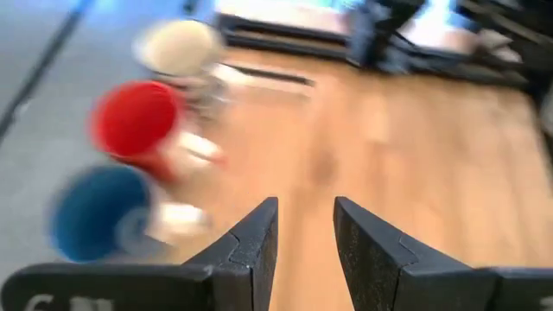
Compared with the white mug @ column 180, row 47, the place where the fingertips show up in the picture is lower.
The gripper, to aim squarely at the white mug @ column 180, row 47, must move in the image up.
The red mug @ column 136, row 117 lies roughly 246 millimetres from the fingertips.
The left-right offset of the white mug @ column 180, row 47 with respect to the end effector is 116 millimetres to the left.
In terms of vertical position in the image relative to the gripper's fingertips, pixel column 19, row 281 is further down.
